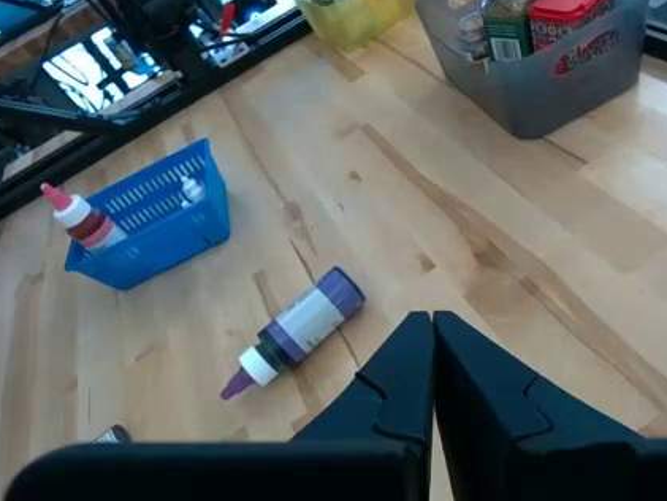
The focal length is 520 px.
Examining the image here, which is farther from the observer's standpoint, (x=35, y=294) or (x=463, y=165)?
(x=35, y=294)

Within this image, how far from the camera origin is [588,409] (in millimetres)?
61

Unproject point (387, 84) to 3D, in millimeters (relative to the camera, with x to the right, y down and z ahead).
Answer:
(63, -189, 582)

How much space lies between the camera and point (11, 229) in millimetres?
754

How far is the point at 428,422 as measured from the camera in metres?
0.062

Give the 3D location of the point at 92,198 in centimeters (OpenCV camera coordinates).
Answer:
(-24.8, -5.4, 56.5)

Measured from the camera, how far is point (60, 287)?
1.945ft

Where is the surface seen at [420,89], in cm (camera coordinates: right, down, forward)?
(9.5, -17.4, 54.9)

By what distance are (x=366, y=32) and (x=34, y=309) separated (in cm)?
50.9

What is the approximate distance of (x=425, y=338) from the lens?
0.088 m

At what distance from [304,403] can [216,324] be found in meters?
0.127

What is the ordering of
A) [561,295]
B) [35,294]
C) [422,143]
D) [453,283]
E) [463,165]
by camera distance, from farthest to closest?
1. [35,294]
2. [422,143]
3. [463,165]
4. [453,283]
5. [561,295]

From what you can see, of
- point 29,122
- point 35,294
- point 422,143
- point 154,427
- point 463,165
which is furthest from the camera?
point 29,122

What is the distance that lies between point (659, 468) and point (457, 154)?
1.451ft

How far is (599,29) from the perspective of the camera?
35.6cm

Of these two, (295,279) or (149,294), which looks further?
(149,294)

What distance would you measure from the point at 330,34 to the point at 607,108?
40.1cm

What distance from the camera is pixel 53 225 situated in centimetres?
70.6

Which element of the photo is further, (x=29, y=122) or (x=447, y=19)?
(x=29, y=122)

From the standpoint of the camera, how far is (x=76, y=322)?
0.537 meters

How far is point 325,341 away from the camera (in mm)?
381

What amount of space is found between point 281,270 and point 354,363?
129mm

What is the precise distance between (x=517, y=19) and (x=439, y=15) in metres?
0.106
